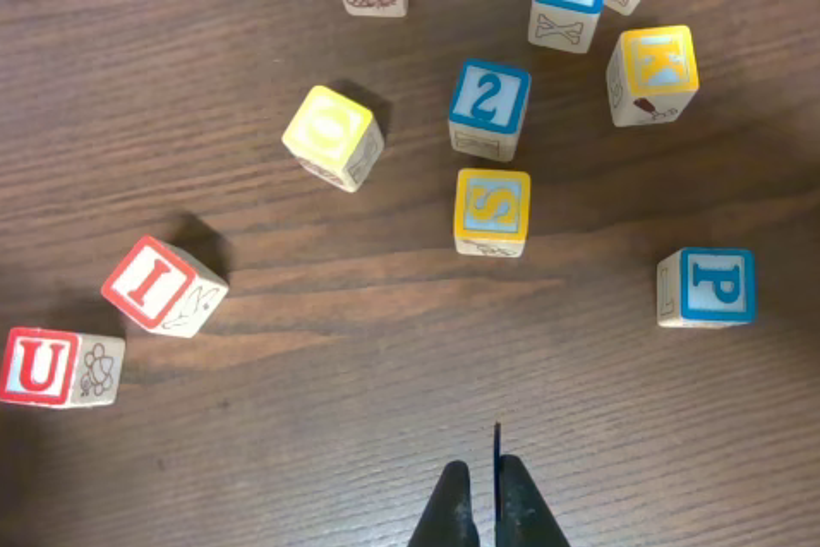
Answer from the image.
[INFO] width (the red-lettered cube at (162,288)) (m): 0.041
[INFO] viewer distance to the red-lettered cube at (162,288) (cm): 22.4
